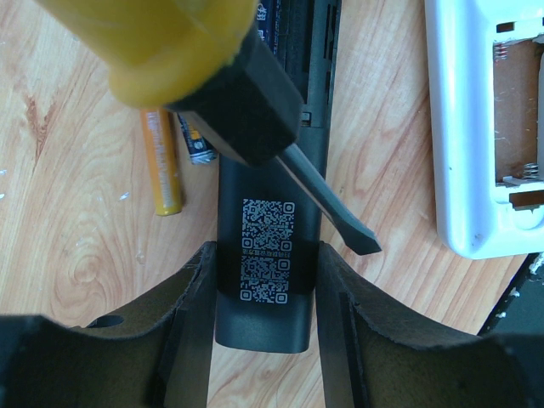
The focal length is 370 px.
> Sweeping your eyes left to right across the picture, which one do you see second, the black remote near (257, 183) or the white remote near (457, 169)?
the white remote
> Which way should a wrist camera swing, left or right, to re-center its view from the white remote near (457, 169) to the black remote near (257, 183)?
left
